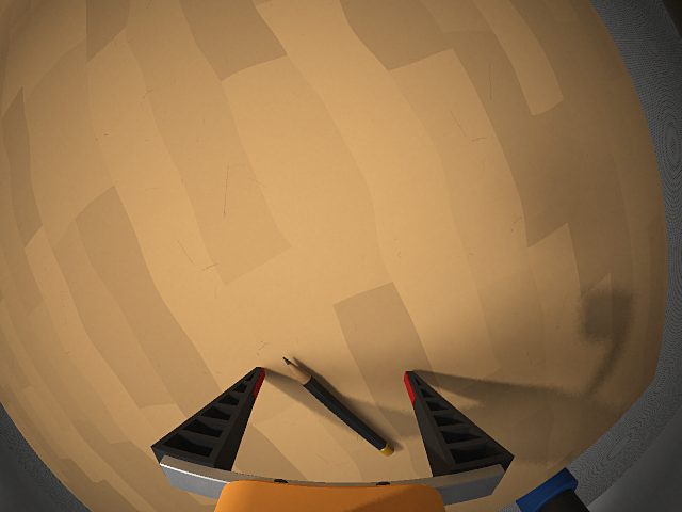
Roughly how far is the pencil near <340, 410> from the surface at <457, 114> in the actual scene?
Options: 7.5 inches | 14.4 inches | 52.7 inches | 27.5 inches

7.5 inches

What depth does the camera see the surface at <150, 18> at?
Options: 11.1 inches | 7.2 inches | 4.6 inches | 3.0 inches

4.6 inches

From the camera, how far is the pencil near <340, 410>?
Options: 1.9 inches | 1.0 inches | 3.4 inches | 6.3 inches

6.3 inches

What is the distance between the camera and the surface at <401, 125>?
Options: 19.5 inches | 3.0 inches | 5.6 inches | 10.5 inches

5.6 inches

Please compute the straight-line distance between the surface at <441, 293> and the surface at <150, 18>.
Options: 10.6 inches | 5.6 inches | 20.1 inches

10.6 inches

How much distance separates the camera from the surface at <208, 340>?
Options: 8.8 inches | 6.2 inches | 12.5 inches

6.2 inches

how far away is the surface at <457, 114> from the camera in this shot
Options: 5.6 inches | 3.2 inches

5.6 inches

